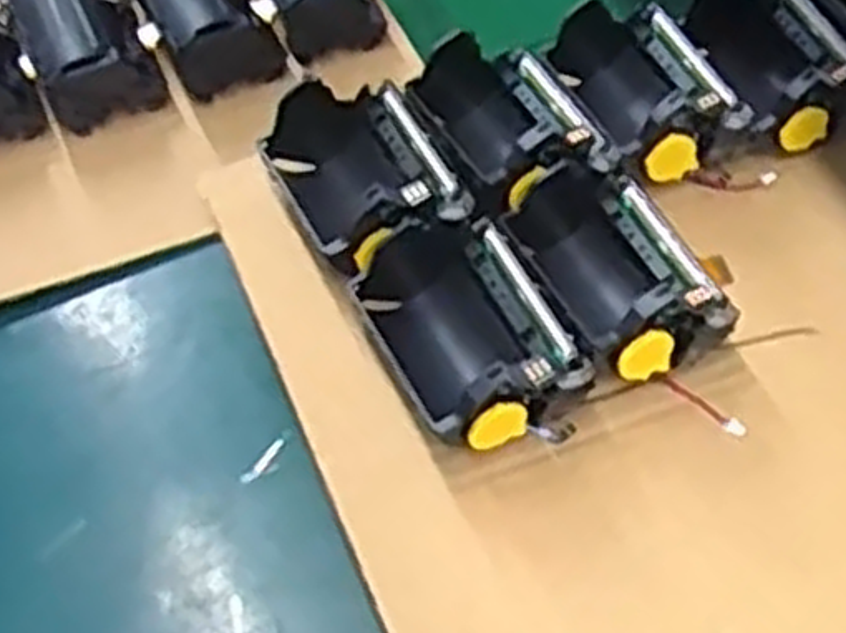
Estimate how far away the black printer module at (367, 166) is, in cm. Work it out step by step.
Edge pixels: (308, 78), (395, 230)
Physical span ≈ 6.2 cm
Span in pixels = √((395 − 308)² + (230 − 78)²) = 175 px
Focal length ≈ 1230 px
Depth = focal length × physical span / span in pixels = 1230 × 6.2 / 175 = 43.6 cm
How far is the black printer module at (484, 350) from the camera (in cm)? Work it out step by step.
Edge pixels: (393, 235), (530, 432)
Physical span ≈ 7.7 cm
Span in pixels = √((530 − 393)² + (432 − 235)²) = 240 px
Depth = focal length × physical span / span in pixels = 1230 × 7.7 / 240 = 39.5 cm
